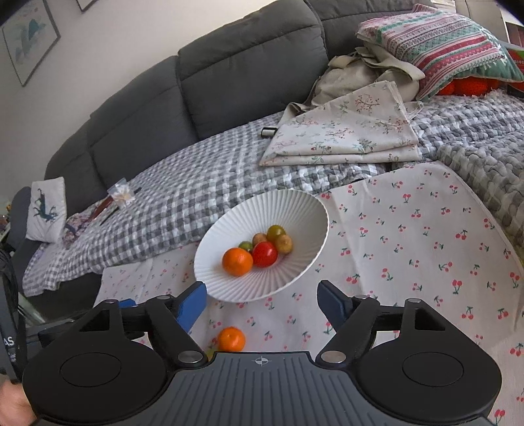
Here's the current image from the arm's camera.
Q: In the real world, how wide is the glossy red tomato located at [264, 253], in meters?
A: Approximately 0.036 m
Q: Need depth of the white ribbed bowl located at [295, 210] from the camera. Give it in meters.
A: Approximately 0.388 m
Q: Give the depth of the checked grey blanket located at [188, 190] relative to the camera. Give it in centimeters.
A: Approximately 52.8 cm
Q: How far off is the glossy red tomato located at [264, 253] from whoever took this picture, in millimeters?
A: Approximately 343 mm
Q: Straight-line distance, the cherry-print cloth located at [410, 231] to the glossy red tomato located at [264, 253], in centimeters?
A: Approximately 20.5 cm
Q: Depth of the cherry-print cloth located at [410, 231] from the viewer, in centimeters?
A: Approximately 28.5 cm
